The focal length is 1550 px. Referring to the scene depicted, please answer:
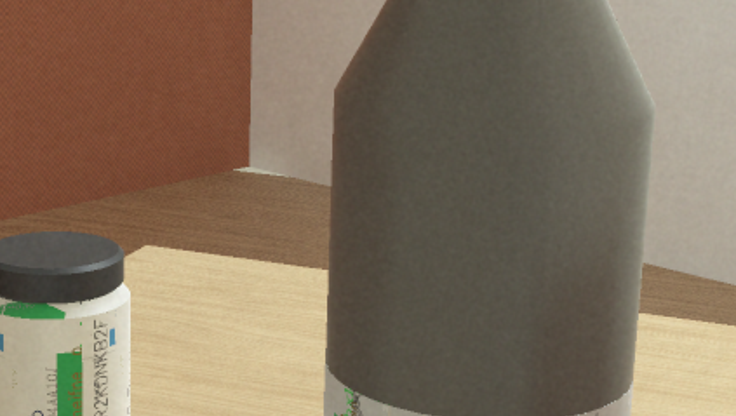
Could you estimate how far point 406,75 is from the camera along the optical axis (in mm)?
395

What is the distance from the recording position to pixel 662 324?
3.185 ft

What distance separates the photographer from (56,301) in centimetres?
62.0

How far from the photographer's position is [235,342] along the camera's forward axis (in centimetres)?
90.9

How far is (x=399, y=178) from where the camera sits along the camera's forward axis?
1.298 ft

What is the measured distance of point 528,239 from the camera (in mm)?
392

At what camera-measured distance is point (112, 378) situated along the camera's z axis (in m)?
0.64

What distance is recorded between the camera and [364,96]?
0.40 meters

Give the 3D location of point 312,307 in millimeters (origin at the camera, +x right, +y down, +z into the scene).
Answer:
(-35, 63, 977)

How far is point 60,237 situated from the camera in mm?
661
